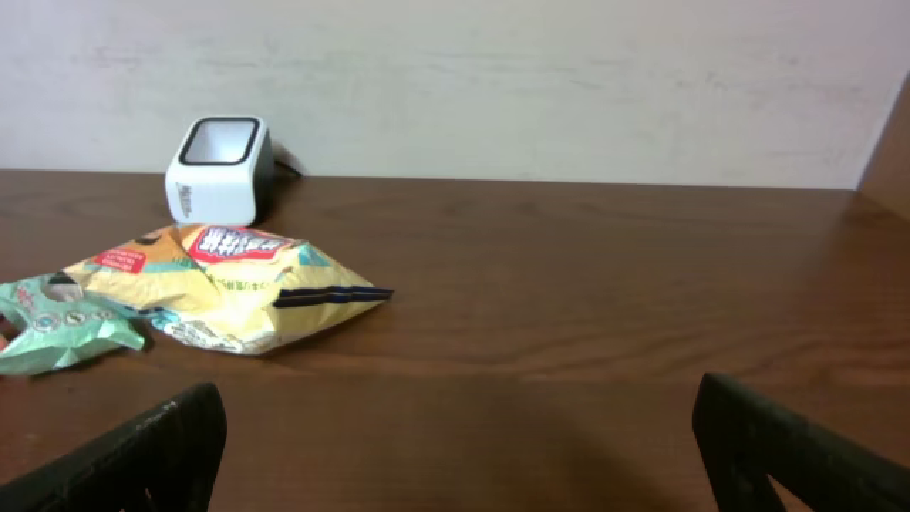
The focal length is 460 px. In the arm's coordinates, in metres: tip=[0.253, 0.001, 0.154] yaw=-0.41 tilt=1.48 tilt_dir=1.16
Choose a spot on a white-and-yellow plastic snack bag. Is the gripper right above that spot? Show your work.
White-and-yellow plastic snack bag: pixel (238, 289)
Spot straight below the gripper: below the image
Offset right in the image ≈ -0.151 m
Offset up in the image ≈ 0.205 m
Image right, in the arm's axes = (cos(yaw), sin(yaw)) = (cos(-0.41), sin(-0.41)) = (0.917, -0.399)
Image up, in the arm's axes = (-sin(yaw), cos(yaw)) = (0.399, 0.917)
Move = offset right × image right + offset up × image up = -0.151 × (0.917, -0.399) + 0.205 × (0.399, 0.917) = (-0.057, 0.248) m
Goal = tip + move = (0.253, 0.001) + (-0.057, 0.248) = (0.196, 0.249) m
Distance to move = √((-0.057)² + 0.248²) = 0.254 m
Lined up (within 0.02 m)? 0.254 ≥ 0.02, so no
